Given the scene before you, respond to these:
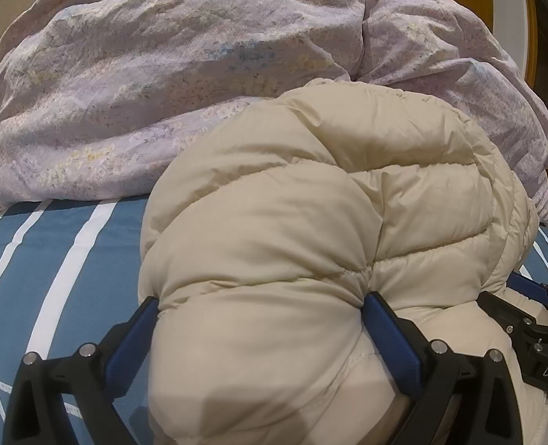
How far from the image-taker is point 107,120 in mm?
194

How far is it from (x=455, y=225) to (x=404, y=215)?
0.103ft

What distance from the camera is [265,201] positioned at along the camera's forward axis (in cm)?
8.8

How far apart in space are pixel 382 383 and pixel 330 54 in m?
0.280

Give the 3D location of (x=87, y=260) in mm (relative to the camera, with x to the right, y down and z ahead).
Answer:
(-163, 32, 164)

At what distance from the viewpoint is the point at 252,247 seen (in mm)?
82

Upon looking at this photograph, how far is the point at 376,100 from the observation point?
0.359ft

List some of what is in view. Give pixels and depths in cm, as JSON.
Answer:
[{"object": "cream quilted puffer jacket", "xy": [303, 250], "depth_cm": 8.5}, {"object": "crumpled lilac floral duvet", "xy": [185, 74], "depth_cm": 18.7}]

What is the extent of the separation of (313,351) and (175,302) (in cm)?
5.3

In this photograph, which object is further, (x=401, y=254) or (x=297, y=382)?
(x=401, y=254)

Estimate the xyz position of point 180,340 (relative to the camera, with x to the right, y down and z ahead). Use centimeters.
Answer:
(-3.1, 4.0, 7.0)

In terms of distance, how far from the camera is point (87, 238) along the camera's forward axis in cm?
18.2

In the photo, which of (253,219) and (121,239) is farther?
(121,239)

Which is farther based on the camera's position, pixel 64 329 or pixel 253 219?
pixel 64 329

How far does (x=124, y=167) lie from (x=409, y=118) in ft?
0.798

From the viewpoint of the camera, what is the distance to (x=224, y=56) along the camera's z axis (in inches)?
7.21

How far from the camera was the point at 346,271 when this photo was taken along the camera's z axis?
0.094 metres

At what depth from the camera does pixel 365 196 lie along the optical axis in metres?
0.101
